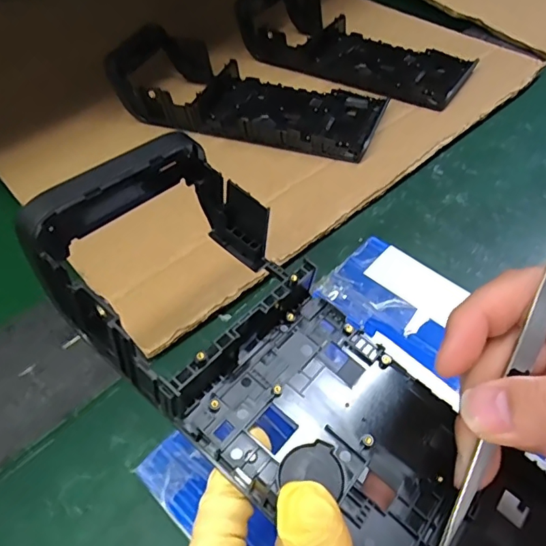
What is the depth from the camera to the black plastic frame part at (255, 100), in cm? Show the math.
Edge pixels: (104, 59), (368, 146)
Actual size across the view ≈ 22.3 cm
Apparent size = √((368 − 104)² + (146 − 59)²) = 278 px
Focal length ≈ 490 px
Distance = focal length × actual size / apparent size = 490 × 22.3 / 278 = 39.3 cm
